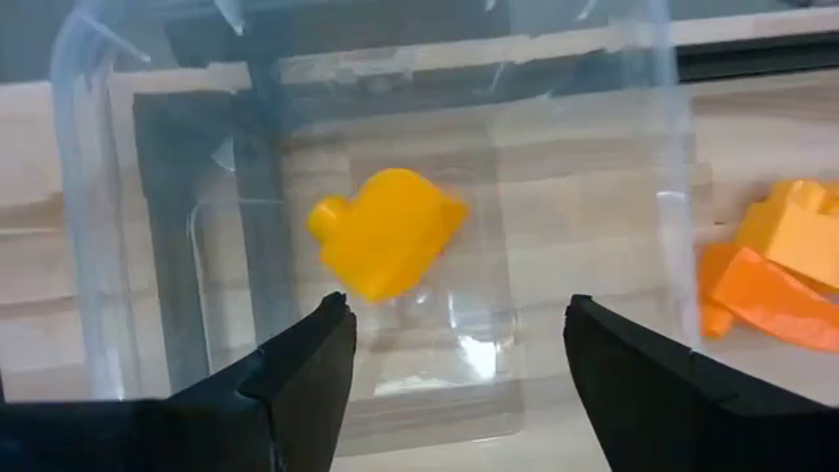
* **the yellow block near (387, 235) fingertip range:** 12.1 centimetres
